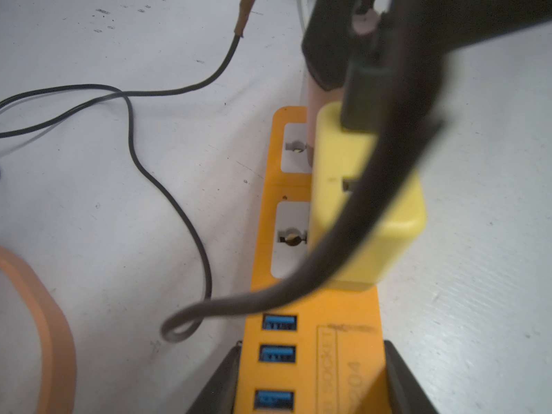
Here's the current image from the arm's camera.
Prompt: how far apart the spot at pixel [21, 391] and the yellow adapter at [397, 215]
Response: Approximately 18.1 cm

Prompt: Depth of the spot at pixel [457, 336] from the viewer?
Response: Approximately 11.4 cm

Prompt: What's the depth of the yellow adapter at [397, 215] in this frame?
Response: Approximately 6.4 cm

Prompt: What's the camera's distance to the spot at pixel [464, 260]?
Response: Approximately 13.1 cm

Prompt: Which one is farther, camera-wise: the spot at pixel [278, 23] or the spot at pixel [389, 314]?
Response: The spot at pixel [278, 23]

Prompt: Of the spot at pixel [21, 391] and the spot at pixel [74, 195], which sits deeper in the scene?
Response: The spot at pixel [74, 195]

Prompt: depth from camera for the spot at pixel [542, 305]
Response: Approximately 11.9 cm

